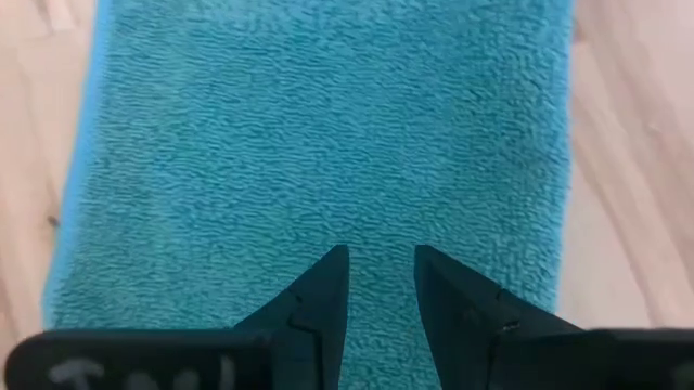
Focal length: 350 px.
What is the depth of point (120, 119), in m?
0.13
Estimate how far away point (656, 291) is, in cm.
12.2
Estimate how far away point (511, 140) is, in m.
0.12
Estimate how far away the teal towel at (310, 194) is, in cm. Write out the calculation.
True size ~ 17.7 cm
Endpoints: (65, 194), (565, 194)
Apparent size = 565 - 65 = 500 px
Distance = focal length * true size / apparent size = 350 * 17.7 / 500 = 12.4 cm
